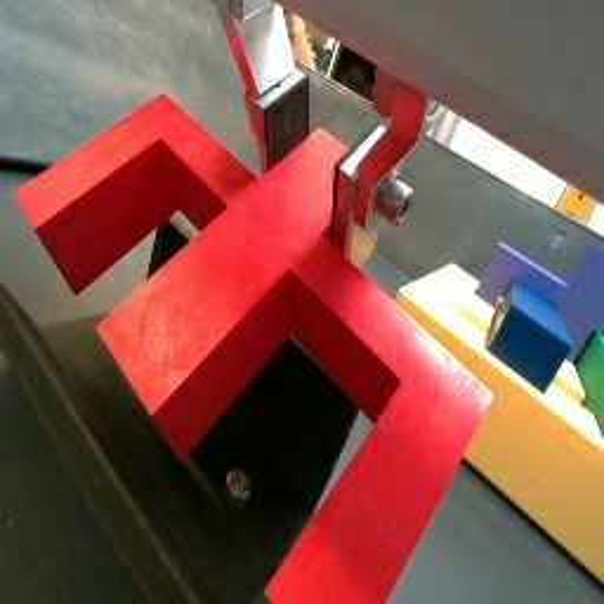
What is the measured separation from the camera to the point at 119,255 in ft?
0.547

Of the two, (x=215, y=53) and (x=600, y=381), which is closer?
(x=600, y=381)

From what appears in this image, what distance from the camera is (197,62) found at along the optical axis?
430mm

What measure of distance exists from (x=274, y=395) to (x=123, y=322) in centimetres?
6.7

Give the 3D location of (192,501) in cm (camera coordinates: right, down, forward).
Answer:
(-3.7, 5.3, 13.0)

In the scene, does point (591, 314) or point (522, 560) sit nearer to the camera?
point (522, 560)

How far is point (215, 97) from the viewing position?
0.448m

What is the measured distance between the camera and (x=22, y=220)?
8.65 inches

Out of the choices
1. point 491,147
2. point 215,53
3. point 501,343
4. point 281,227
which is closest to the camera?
point 281,227

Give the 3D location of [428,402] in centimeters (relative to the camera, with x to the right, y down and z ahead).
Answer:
(3.5, 2.0, 9.7)

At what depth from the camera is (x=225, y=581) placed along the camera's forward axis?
11.5cm

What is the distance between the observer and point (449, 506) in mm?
203

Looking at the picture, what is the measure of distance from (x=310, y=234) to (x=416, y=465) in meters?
0.063

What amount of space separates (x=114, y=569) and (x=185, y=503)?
0.026 metres

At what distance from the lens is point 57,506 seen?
4.58 inches

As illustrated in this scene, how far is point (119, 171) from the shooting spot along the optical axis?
0.141m

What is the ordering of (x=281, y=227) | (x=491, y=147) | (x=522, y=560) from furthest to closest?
(x=491, y=147), (x=522, y=560), (x=281, y=227)

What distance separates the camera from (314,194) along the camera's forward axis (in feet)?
0.433

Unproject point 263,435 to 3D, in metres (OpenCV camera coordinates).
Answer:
(-0.014, 0.044, 0.161)

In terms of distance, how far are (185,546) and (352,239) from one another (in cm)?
9.5

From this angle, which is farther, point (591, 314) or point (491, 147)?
point (491, 147)

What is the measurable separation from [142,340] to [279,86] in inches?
3.16
